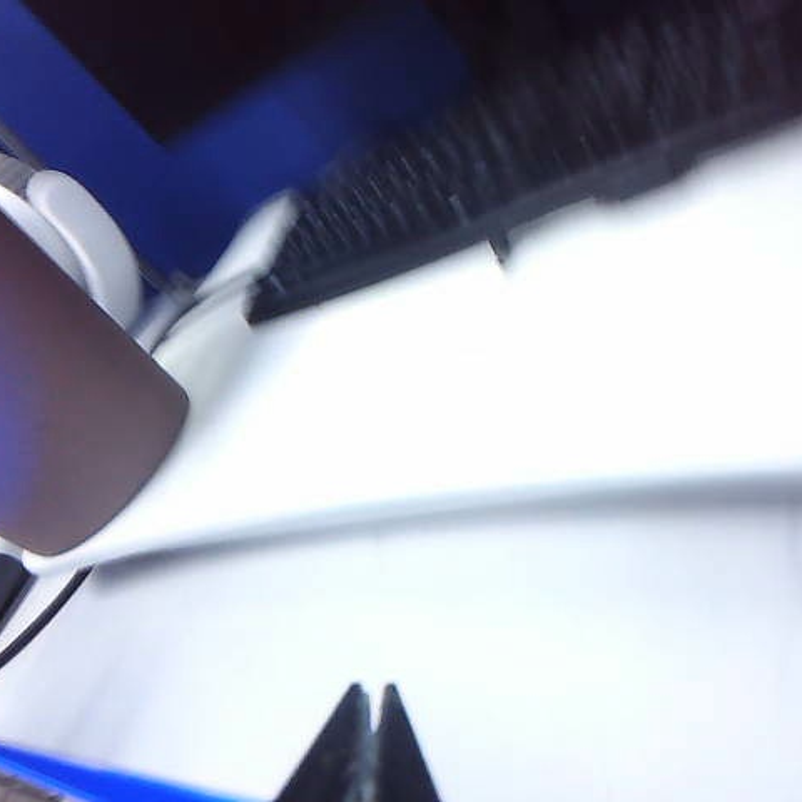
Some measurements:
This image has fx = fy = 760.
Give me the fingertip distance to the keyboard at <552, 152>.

41.0 cm

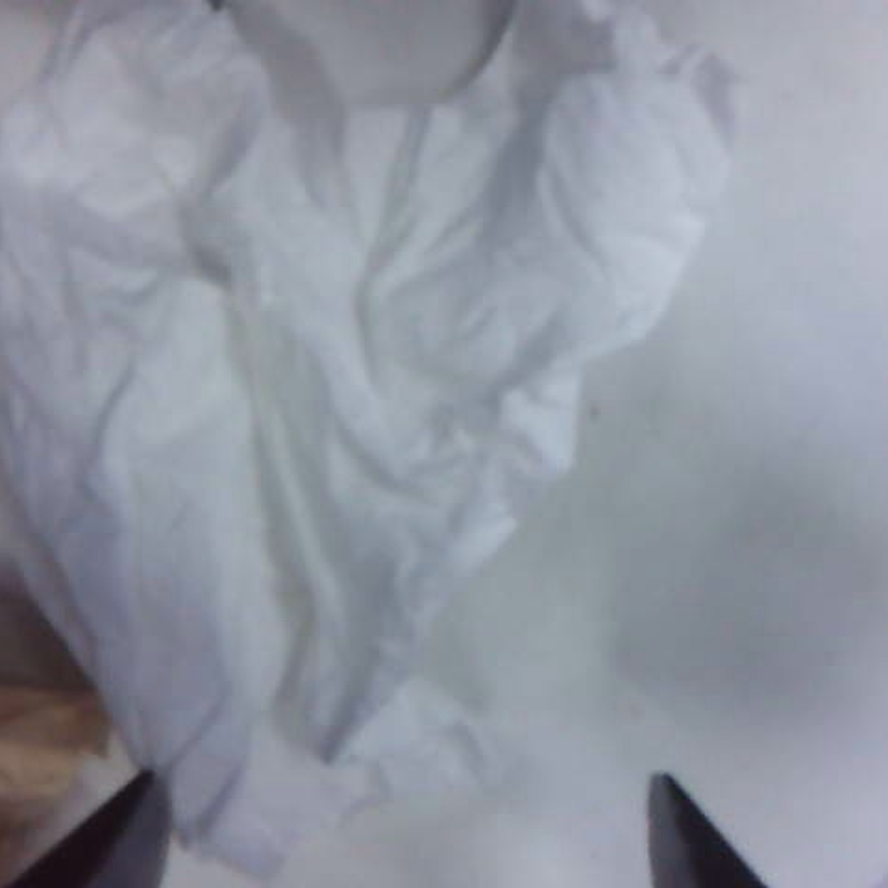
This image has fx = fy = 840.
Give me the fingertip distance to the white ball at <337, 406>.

4.8 cm

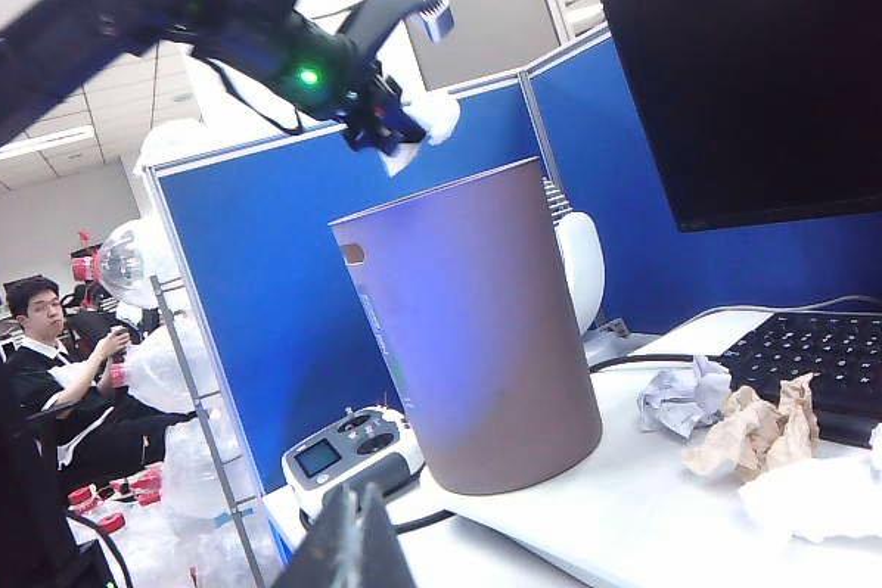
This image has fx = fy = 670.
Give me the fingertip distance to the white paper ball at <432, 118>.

44.2 cm

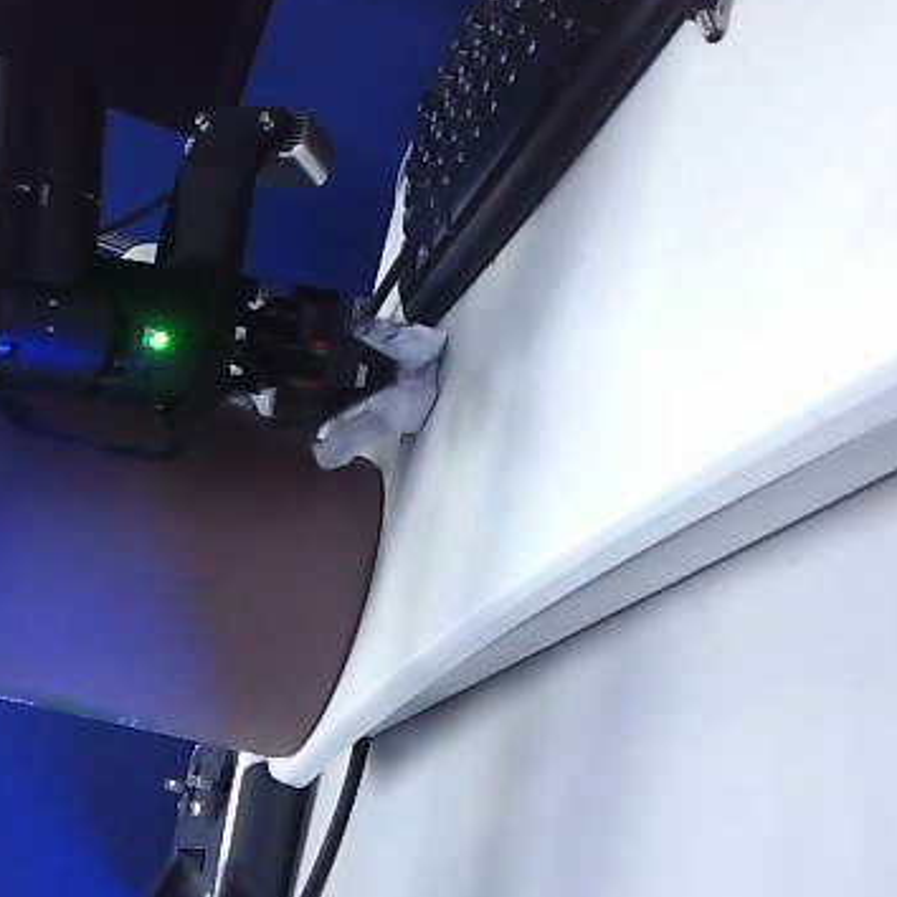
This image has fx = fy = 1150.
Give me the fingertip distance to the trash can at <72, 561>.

42.8 cm

